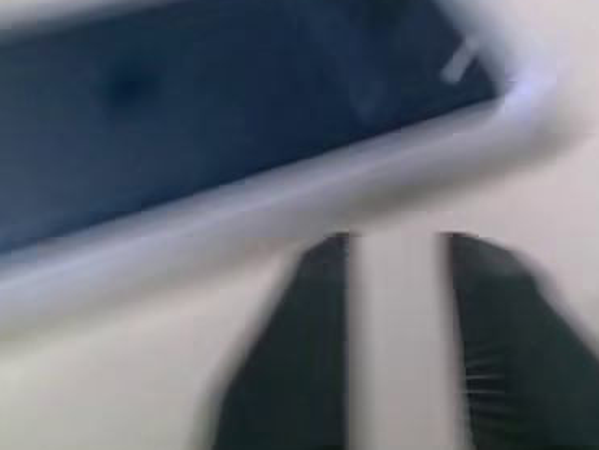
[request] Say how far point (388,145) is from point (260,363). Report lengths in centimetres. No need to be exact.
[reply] 12
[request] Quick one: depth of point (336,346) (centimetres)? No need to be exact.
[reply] 7
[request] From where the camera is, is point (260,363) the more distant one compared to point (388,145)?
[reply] No
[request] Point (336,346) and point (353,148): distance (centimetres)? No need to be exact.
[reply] 11
